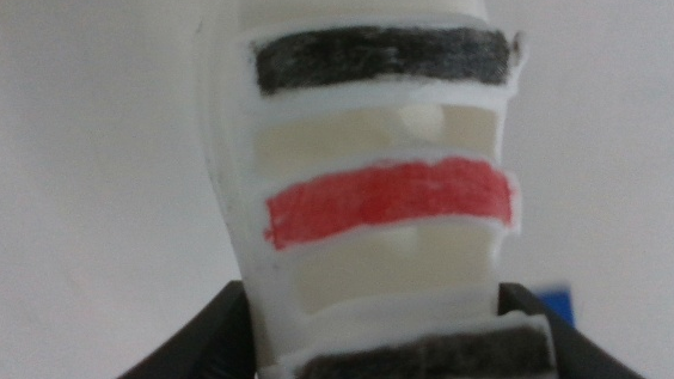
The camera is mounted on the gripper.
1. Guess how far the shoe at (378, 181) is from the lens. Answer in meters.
Around 0.081m.
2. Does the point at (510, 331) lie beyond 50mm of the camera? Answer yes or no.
Yes.
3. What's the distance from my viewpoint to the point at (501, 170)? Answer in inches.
Around 7.8in.
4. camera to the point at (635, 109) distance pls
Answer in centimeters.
Around 19.3cm.
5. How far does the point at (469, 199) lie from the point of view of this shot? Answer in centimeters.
Around 17.8cm.
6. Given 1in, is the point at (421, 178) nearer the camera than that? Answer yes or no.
No.
